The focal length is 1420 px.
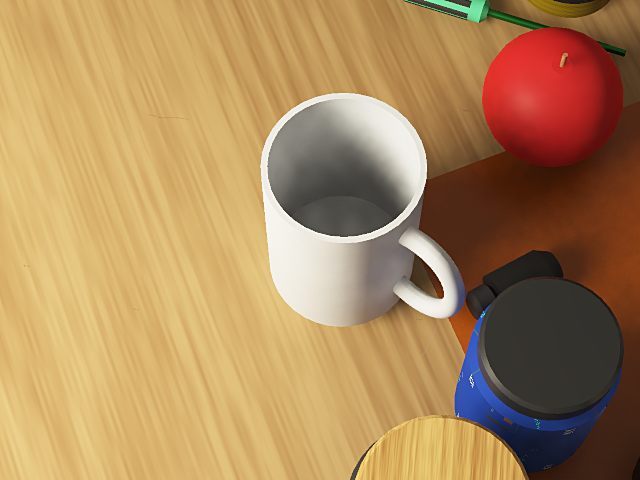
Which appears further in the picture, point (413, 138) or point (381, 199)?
point (381, 199)

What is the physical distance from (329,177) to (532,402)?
0.18m

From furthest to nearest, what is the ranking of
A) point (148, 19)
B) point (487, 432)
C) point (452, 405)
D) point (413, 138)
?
point (148, 19)
point (452, 405)
point (413, 138)
point (487, 432)

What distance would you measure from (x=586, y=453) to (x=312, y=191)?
0.637ft

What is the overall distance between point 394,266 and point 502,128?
105mm

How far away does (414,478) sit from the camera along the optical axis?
0.59 meters

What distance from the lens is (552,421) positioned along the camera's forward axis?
2.047 feet

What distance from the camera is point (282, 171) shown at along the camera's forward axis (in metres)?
0.69

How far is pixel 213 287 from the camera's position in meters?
0.74

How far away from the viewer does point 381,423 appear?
715 millimetres

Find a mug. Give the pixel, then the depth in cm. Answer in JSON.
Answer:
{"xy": [348, 193], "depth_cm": 75.6}

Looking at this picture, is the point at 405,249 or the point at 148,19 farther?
the point at 148,19

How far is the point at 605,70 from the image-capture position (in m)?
0.72

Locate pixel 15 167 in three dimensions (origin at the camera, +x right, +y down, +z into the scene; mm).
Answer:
(-166, -39, 771)

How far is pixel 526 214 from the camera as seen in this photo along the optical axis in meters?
0.76

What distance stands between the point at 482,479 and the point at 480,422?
7.0cm

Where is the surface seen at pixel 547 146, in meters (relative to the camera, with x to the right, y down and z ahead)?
(0.116, -0.048, 0.725)

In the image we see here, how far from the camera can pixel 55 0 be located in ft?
2.67
